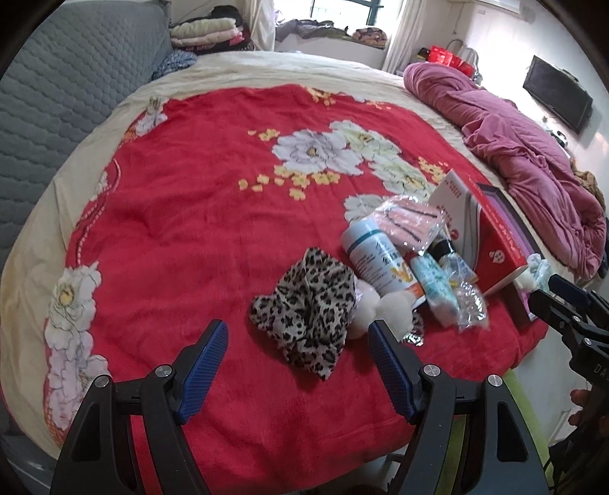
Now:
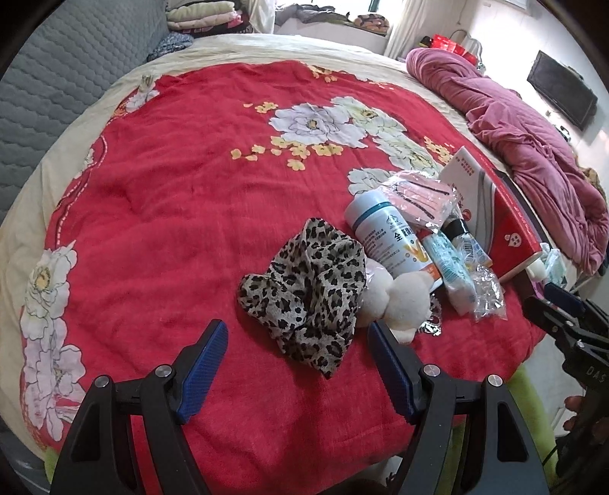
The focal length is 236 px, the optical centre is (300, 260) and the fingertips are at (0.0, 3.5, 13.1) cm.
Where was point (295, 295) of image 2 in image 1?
[296, 312]
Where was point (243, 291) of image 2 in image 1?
[254, 309]
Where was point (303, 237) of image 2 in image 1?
[303, 265]
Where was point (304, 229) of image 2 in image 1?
[304, 257]
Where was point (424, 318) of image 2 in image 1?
[407, 331]
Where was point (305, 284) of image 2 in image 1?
[305, 304]
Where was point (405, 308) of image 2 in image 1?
[389, 323]
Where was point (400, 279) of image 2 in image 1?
[386, 298]
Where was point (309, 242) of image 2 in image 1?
[308, 268]
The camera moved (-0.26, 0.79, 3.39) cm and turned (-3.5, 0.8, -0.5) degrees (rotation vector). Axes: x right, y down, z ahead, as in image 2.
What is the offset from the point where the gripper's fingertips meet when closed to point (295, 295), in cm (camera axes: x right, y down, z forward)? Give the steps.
Same point in image 1: (296, 312)
Lens distortion: small
Corrected for the turn = (296, 312) rotated by (3.5, -0.8, 0.5) degrees = (292, 297)
Disparity in x = 292 - 295 = -3 px, too small to triangulate
Depth ≈ 15.5 cm
Right of the camera = (x - centre x) · depth / focal length = (295 - 300) · 15.5 / 236 = -0.3 cm
Down from the camera = (y - centre y) · depth / focal length = (295 - 260) · 15.5 / 236 = 2.3 cm
Offset = (right, down, depth) - fingertips = (-0.3, 2.3, 15.5) - (0.0, 3.5, 13.1) = (-0.3, -1.2, 2.4) cm
If I closed now, would that point be between the fingertips? no
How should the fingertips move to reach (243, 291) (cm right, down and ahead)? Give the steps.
Same point in image 1: (254, 309)
Lens distortion: small
Corrected for the turn = (254, 309) rotated by (3.5, -0.8, 0.5) degrees = (251, 294)
Disparity in x = 251 - 243 = 8 px, too small to triangulate
Depth ≈ 15.8 cm
Right of the camera = (x - centre x) · depth / focal length = (243 - 300) · 15.8 / 236 = -3.8 cm
Down from the camera = (y - centre y) · depth / focal length = (291 - 260) · 15.8 / 236 = 2.1 cm
Offset = (right, down, depth) - fingertips = (-3.8, 2.1, 15.8) - (0.0, 3.5, 13.1) = (-3.8, -1.4, 2.7) cm
If I closed now, would that point be between the fingertips? no
